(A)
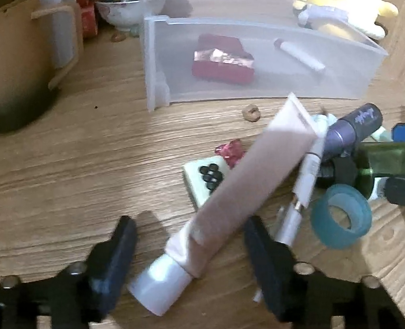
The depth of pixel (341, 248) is 0.128 m.
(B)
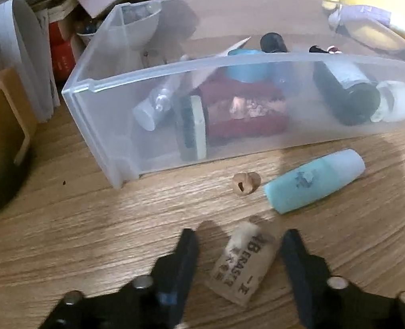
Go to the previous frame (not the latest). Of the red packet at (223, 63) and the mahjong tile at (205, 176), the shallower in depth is the mahjong tile.
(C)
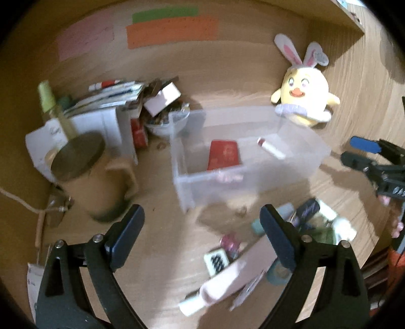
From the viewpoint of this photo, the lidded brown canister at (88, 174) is 0.140 m away.
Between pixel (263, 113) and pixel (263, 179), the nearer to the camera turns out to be pixel (263, 179).
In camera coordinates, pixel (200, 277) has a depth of 0.153 m.
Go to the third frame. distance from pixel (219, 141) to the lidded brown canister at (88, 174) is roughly 0.256 m
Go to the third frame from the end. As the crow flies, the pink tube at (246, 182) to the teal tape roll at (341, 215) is 0.084 m.
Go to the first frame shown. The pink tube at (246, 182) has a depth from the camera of 0.118 m.
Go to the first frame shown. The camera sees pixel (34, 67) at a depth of 0.143 m.
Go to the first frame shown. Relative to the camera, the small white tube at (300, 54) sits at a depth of 0.181 m.
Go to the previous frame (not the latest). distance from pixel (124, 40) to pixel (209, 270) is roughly 0.216 m
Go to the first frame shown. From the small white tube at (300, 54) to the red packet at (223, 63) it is 0.071 m.
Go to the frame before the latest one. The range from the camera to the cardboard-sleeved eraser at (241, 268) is 0.106 m.
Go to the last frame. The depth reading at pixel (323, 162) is 0.282 m.
